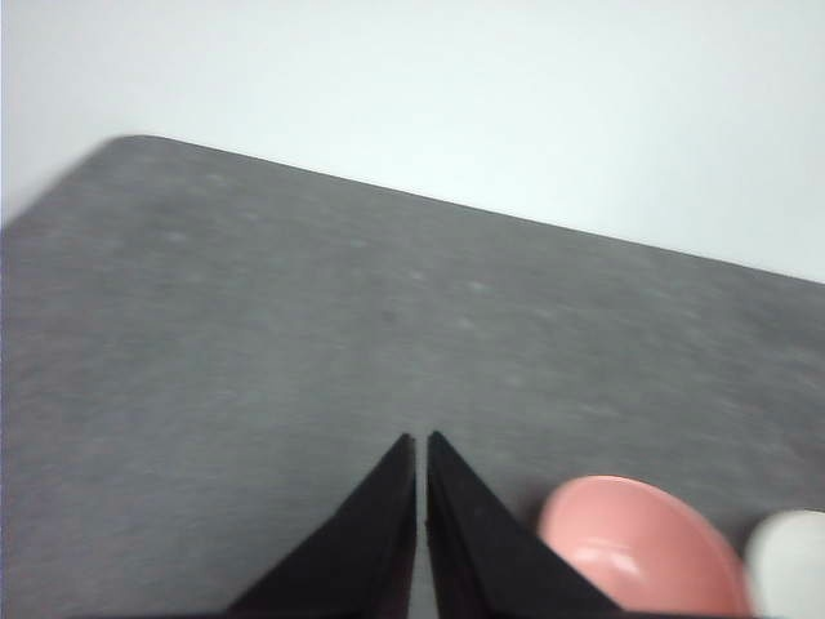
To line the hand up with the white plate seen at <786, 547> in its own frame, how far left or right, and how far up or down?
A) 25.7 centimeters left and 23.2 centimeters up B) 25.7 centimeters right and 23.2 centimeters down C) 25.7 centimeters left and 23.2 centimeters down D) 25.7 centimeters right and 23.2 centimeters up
B) 25.7 centimeters right and 23.2 centimeters down
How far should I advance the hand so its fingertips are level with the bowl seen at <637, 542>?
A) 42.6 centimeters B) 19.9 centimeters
B) 19.9 centimeters
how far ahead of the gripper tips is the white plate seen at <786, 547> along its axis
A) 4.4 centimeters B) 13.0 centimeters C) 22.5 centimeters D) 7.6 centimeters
C) 22.5 centimeters
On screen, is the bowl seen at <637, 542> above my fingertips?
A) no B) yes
A) no
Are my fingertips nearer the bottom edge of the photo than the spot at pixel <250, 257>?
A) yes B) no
A) yes
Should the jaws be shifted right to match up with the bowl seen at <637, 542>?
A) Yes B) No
A) Yes
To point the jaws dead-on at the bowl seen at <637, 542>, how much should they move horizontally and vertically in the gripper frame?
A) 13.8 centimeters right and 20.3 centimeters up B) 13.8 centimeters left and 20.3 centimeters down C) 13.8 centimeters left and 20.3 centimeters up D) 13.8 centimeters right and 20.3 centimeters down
D) 13.8 centimeters right and 20.3 centimeters down
